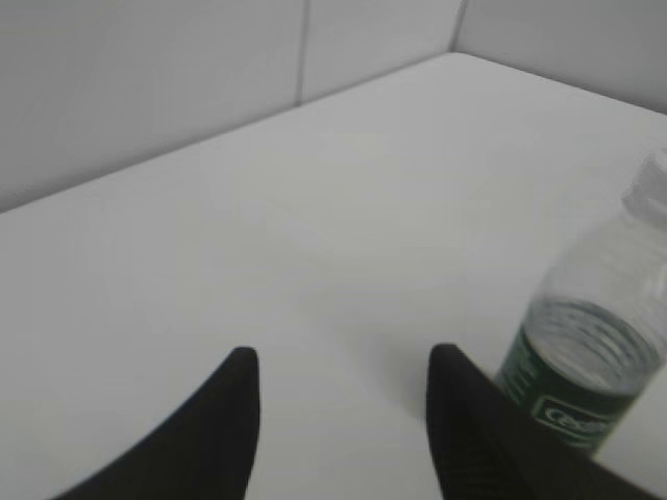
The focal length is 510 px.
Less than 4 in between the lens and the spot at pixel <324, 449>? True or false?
False.
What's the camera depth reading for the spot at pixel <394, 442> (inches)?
10.6
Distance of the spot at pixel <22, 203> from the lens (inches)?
16.9
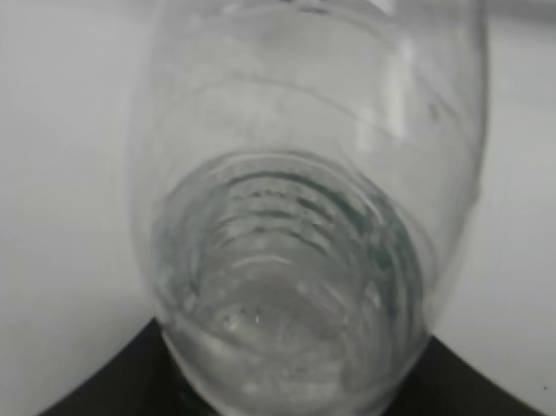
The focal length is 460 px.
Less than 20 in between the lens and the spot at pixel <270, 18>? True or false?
True.
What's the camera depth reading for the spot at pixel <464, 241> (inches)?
8.3
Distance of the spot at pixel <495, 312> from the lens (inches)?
7.1
